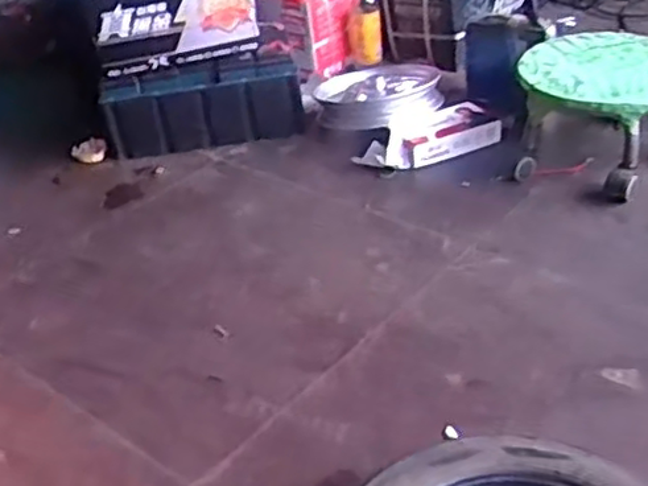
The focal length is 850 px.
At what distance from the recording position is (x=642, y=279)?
1250 millimetres

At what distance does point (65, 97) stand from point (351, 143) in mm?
636

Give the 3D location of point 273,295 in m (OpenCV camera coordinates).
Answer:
(-0.075, 0.078, 1.280)

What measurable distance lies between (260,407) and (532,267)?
482 millimetres

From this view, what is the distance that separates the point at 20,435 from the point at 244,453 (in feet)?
0.992

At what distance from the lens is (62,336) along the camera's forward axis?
1.273m

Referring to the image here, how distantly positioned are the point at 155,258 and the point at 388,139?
49.5 cm

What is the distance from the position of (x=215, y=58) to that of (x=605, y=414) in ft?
3.375

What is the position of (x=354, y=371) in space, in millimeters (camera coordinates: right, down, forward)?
(40, 170, 1125)

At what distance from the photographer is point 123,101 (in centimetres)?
167.1

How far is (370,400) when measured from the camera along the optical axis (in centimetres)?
108.6

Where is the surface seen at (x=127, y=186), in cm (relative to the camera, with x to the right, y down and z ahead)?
(-37.4, -10.7, 163.7)

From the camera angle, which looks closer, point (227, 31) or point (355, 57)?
point (227, 31)

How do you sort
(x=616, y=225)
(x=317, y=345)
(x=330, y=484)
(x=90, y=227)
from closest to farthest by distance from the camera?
(x=330, y=484) < (x=317, y=345) < (x=616, y=225) < (x=90, y=227)

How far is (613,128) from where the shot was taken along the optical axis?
5.342 feet

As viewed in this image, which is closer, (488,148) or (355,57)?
(488,148)

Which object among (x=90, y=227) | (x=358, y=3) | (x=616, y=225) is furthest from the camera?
(x=358, y=3)

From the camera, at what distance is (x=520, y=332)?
114.8cm

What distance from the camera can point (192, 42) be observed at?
64.95 inches

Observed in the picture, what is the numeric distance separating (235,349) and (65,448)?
10.14 inches

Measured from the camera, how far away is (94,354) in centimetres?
122.3

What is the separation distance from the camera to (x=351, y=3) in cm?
198.6

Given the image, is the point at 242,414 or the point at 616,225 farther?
the point at 616,225
